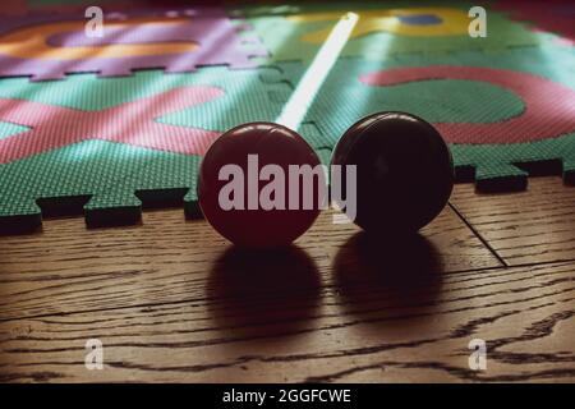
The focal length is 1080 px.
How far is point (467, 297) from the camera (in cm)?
55.5
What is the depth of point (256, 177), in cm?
57.5
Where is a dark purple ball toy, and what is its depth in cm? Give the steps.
Pixel: (396, 171)
Edge pixels: (377, 114), (415, 230)
Span in pixels = √((415 - 377)² + (230 - 114)²) = 122 px
Actual span ≈ 6.7 cm
Depth = focal length · actual span / span in pixels = 1080 · 6.7 / 122 = 59.3 cm
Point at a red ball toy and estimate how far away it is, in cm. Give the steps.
Pixel: (258, 185)
Edge pixels: (248, 124), (267, 246)
Span in pixels = √((267 - 248)² + (246 - 124)²) = 123 px
Actual span ≈ 6.6 cm
Depth = focal length · actual span / span in pixels = 1080 · 6.6 / 123 = 58.0 cm
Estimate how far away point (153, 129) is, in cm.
80.5
